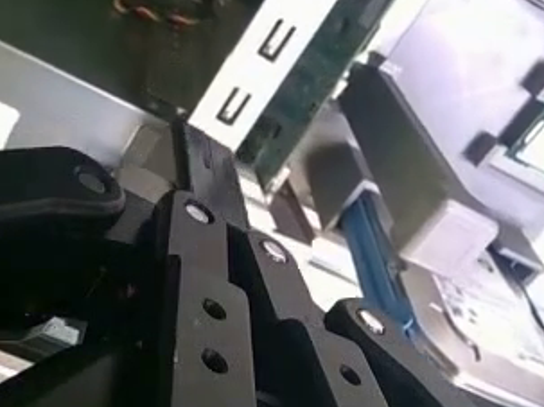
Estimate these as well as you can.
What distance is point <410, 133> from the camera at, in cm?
31.7 cm.
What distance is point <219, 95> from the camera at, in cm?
19.6 cm.
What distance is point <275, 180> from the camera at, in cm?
31.5 cm.
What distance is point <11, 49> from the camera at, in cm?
19.7 cm.
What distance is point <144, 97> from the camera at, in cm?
21.8 cm.
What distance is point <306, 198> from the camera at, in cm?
41.7 cm.
